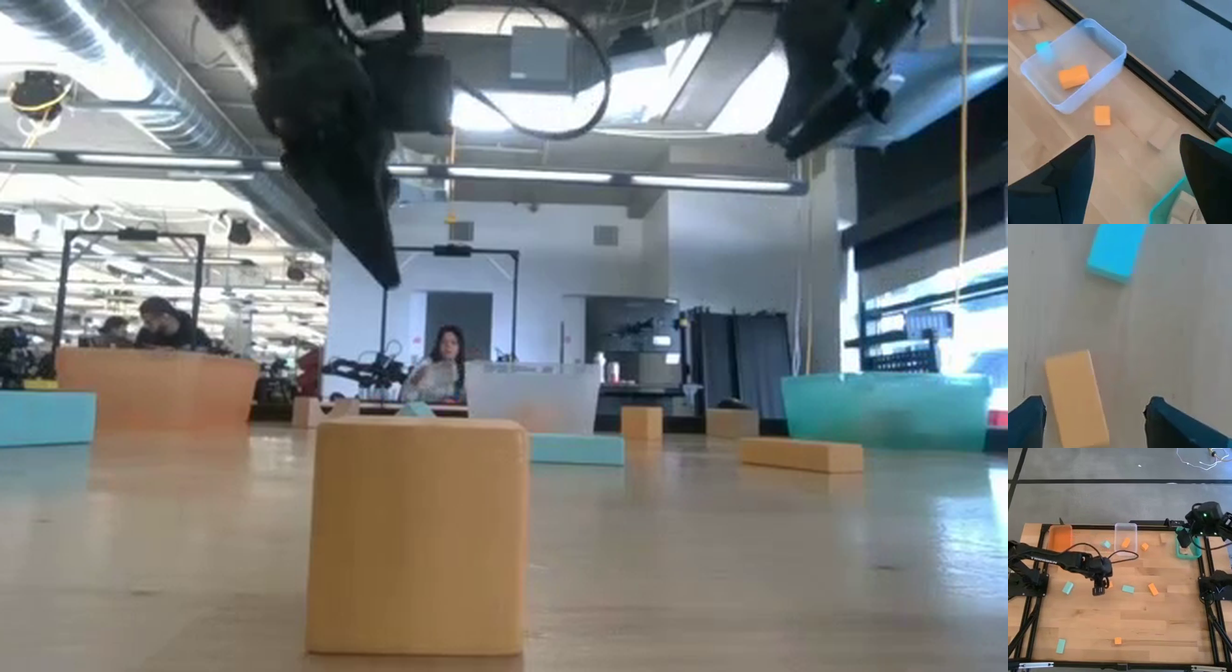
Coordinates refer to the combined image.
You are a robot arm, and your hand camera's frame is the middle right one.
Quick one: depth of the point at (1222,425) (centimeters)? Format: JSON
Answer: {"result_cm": 22.4}
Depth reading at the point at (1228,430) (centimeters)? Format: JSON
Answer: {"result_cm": 22.4}
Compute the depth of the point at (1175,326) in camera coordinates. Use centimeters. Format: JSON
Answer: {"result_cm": 23.2}
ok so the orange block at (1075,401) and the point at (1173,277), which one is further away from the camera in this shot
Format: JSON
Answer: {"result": "point at (1173,277)"}
